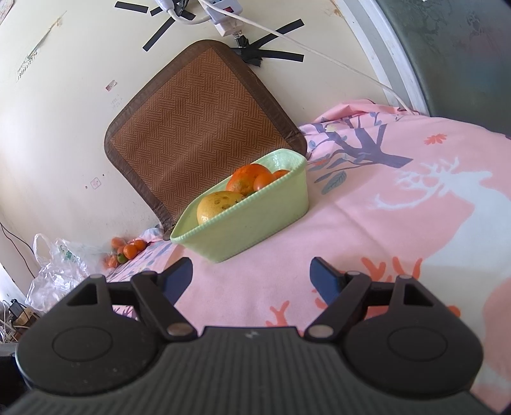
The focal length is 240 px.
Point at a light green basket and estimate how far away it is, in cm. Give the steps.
Position in the image: (281, 203)
Edges: (184, 245), (305, 173)
Size in pixels = √((305 - 184)² + (245 - 173)²) = 141 px
Real size ≈ 14.6 cm
Distance = focal length · real size / size in pixels = 240 · 14.6 / 141 = 24.9 cm
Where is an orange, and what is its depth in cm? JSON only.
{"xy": [130, 251], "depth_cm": 53.4}
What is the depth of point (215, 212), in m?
0.247
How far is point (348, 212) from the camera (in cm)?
21.0
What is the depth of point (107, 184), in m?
0.558
